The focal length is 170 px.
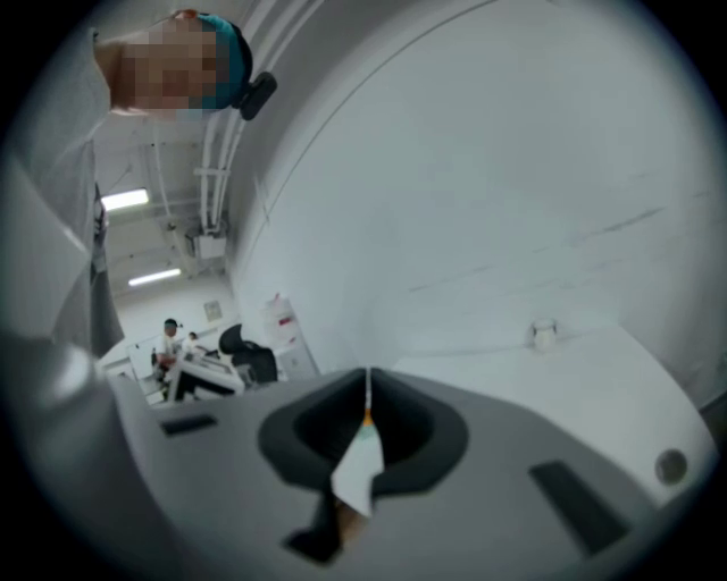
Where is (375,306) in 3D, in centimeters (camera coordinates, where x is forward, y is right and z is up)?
(87.1, 5.2, -10.4)

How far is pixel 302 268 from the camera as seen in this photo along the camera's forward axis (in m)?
1.260

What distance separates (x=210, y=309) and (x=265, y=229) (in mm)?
4861

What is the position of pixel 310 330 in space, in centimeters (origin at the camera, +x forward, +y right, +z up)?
(144.3, -47.9, -38.8)

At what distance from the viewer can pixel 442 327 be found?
654 millimetres

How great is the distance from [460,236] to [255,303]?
126.06 inches

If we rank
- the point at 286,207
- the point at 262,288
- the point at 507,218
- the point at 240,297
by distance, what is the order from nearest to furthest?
the point at 507,218, the point at 286,207, the point at 262,288, the point at 240,297

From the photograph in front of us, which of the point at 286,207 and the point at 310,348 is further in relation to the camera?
the point at 310,348

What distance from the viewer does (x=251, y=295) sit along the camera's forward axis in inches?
109.34

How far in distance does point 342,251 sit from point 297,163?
0.774m

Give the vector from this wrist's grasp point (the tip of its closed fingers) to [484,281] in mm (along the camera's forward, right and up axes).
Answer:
(406, 411, 69)

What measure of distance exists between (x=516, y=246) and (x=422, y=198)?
0.366 m

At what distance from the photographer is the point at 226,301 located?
4.716m

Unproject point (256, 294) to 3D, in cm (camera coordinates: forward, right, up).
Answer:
(249.1, -175.7, -12.5)

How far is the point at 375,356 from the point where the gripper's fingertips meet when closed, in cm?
92.9

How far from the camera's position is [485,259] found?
0.495m

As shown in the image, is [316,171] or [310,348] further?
[310,348]

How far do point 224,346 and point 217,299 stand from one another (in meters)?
5.300

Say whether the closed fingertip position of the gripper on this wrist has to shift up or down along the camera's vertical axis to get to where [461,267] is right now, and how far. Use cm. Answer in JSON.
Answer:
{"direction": "up", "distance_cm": 12.2}

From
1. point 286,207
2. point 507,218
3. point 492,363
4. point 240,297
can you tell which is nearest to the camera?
point 507,218

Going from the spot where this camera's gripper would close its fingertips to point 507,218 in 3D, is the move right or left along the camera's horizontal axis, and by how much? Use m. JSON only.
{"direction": "right", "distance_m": 0.444}

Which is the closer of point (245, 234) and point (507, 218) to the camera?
point (507, 218)

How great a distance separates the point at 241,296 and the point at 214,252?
1246mm

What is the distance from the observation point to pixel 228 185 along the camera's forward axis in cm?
235.3

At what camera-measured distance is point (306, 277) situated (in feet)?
4.130

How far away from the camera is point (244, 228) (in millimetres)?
2217

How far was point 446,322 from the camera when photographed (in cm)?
63.8
